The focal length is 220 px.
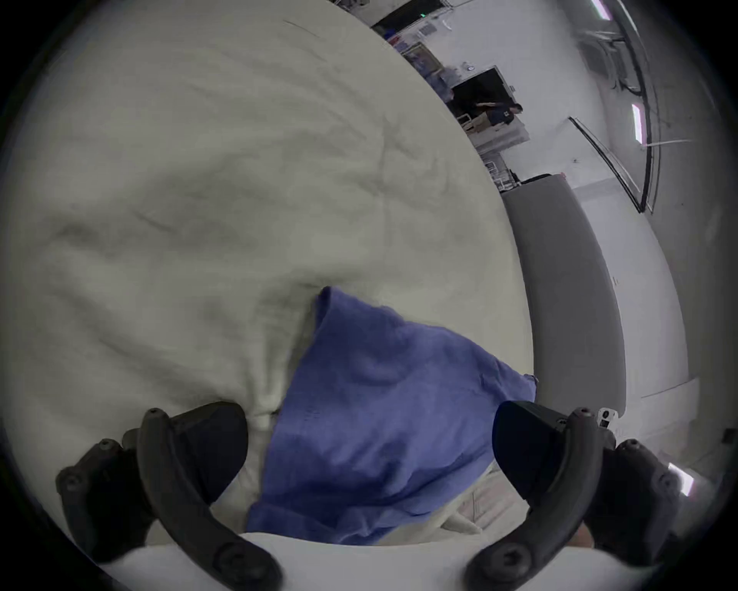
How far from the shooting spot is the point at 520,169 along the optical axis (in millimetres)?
5581

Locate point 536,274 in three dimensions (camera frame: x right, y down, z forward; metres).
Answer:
(0.888, -0.117, 0.942)

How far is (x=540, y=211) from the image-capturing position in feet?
3.271

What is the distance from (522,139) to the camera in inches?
157.21

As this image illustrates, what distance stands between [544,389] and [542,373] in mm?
78

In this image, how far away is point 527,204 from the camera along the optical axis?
42.39 inches

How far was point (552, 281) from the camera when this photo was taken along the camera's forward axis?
0.862 metres

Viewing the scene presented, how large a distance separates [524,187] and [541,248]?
0.505 meters

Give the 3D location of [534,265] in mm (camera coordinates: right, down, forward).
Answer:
(897, -168, 960)

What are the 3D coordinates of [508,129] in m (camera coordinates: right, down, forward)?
(3.837, -4.616, 4.052)

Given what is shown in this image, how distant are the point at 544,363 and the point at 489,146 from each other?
642.1 cm

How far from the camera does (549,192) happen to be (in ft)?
3.163

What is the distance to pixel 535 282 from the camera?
93.3 cm

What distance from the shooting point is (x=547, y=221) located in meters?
0.950

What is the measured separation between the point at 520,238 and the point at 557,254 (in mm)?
255

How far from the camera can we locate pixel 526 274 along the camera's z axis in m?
0.984
